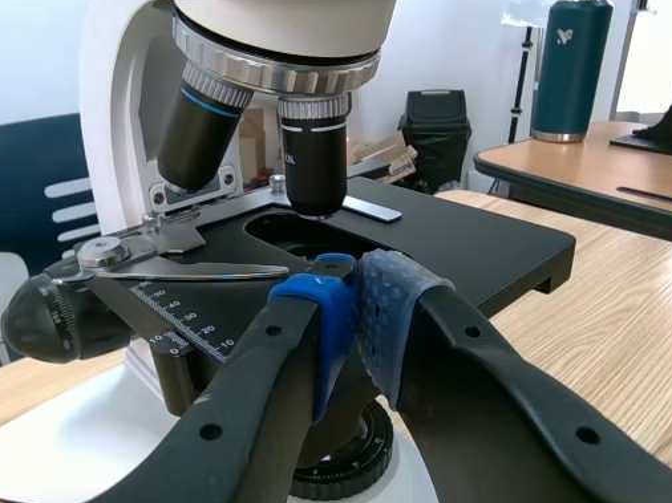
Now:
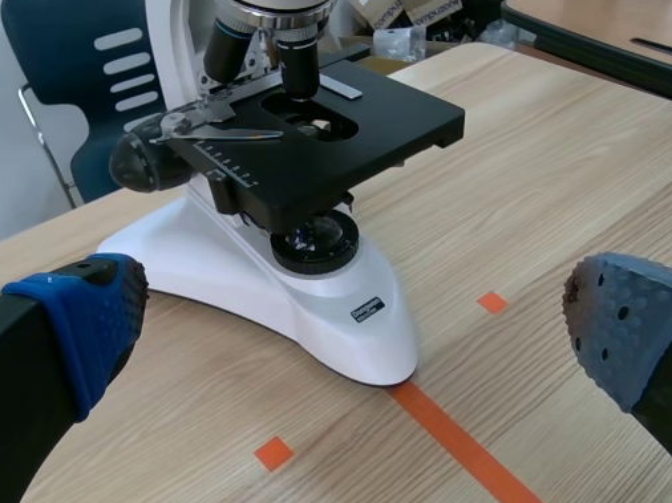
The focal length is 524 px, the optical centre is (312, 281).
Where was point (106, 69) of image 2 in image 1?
[55, 217]
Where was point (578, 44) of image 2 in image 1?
[563, 192]
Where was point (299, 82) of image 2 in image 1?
[315, 187]
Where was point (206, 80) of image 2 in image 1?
[161, 198]
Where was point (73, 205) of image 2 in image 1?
[0, 364]
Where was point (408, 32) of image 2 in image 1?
hidden
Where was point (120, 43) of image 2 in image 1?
[74, 191]
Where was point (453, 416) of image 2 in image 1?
out of view
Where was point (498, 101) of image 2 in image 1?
hidden
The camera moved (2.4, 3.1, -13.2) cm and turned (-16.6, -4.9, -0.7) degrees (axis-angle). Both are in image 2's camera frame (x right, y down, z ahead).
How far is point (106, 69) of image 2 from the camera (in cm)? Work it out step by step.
Match in image 1: (55, 217)
Lens distortion: small
Without the rotation = (55, 217) rotated by (16.6, 4.9, 0.7) degrees = (92, 55)
Disparity in x = 92 - 106 = -14 px
Pixels from centre = 92 - 312 = -220 px
Depth = (focal length * move right - pixels from centre * move ahead) / disparity = (524 * 2.4 - (-220) * (-13.2)) / (-14) = (1257.6 - 2904) / (-14) = -1646.4 / (-14) = 117.6 cm
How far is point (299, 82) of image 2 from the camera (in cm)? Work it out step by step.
Match in image 1: (315, 187)
Lens distortion: small
Without the rotation = (315, 187) rotated by (16.6, 4.9, 0.7) degrees = (365, 16)
Disparity in x = 365 - 299 = 66 px
Pixels from centre = 365 - 312 = 53 px
Depth = (focal length * move right - pixels from centre * move ahead) / disparity = (524 * 2.4 - 53 * (-13.2)) / 66 = (1257.6 - (-699.6)) / 66 = 1957.2 / 66 = 29.7 cm
